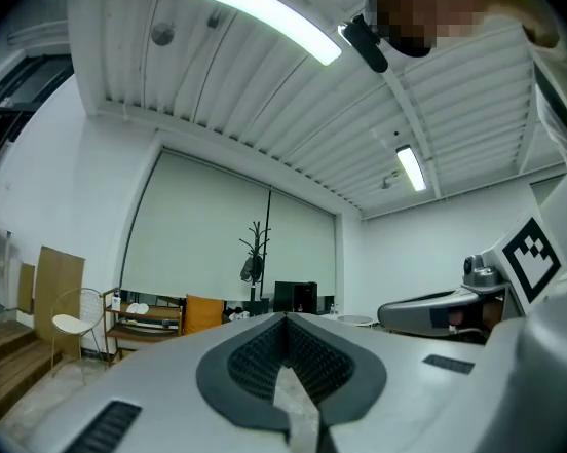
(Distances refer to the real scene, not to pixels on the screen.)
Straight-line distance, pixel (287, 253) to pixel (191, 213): 155 cm.
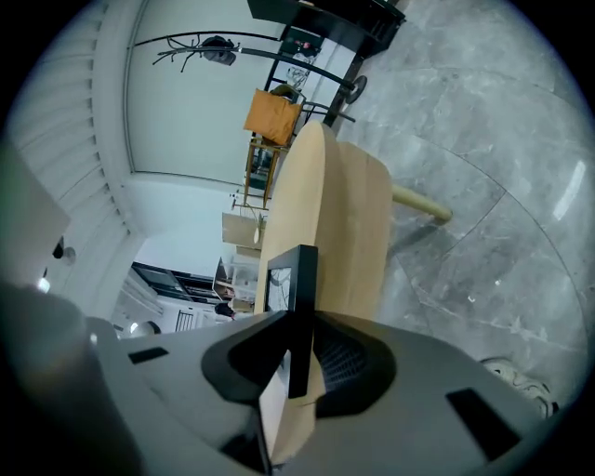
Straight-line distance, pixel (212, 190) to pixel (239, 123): 86 cm.
